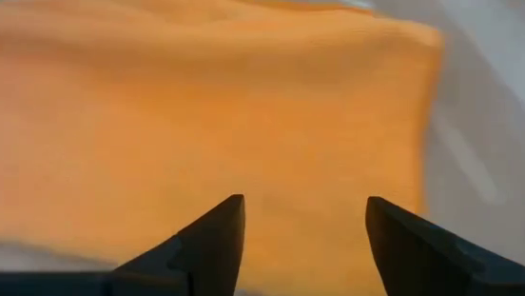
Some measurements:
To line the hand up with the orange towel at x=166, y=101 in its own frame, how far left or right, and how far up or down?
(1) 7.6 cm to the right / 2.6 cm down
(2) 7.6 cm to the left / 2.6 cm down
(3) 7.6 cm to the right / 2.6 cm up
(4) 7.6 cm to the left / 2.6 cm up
4
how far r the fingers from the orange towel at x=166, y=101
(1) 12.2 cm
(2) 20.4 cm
1
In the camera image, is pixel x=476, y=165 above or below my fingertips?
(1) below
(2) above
2
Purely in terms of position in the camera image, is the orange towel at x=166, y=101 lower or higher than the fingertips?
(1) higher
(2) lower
1
